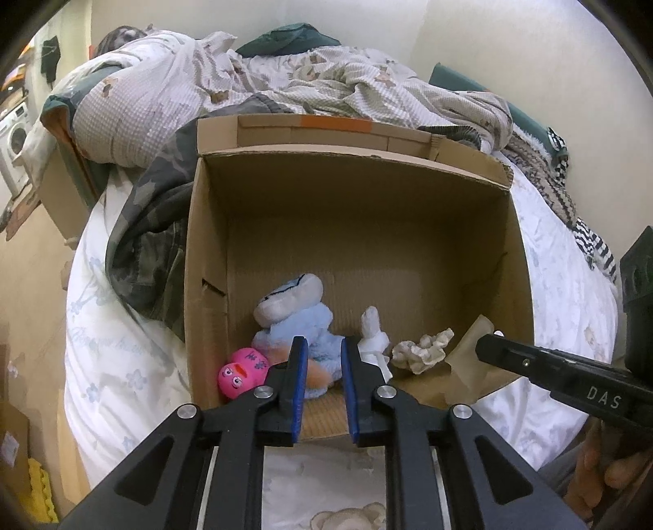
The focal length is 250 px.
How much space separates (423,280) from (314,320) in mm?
141

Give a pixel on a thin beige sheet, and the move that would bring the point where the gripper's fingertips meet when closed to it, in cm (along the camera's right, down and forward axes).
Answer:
(473, 338), offset (10.6, 0.8, 2.0)

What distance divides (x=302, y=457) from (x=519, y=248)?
279mm

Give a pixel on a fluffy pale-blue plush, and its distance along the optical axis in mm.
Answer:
[298, 326], 188 mm

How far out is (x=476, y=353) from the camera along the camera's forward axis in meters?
0.14

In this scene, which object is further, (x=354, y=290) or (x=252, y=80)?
(x=252, y=80)

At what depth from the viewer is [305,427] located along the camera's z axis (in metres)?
0.14

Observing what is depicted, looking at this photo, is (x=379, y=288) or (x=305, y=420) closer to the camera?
(x=305, y=420)

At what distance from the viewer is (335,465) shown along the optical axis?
0.18 meters

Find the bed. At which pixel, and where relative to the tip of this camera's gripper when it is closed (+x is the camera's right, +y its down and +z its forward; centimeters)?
[122, 367], offset (-20.0, 5.5, 4.8)

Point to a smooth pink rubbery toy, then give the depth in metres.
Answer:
[240, 373], 0.165 metres

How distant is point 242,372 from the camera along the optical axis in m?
0.17

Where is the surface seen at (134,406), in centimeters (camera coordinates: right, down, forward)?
(-17.8, 12.2, 16.3)

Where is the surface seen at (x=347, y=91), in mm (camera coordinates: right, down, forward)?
(51, -409, 442)

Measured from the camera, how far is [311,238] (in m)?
0.25

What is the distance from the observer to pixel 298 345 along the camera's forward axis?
109 millimetres

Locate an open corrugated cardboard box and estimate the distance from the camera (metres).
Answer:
(351, 212), 0.253 metres

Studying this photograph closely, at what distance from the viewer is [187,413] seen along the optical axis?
0.06 m

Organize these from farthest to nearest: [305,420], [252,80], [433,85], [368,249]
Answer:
[433,85] > [252,80] > [368,249] > [305,420]

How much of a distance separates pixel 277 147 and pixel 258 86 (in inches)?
25.23

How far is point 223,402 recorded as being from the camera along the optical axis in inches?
6.52

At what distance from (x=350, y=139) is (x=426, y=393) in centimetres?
32.2
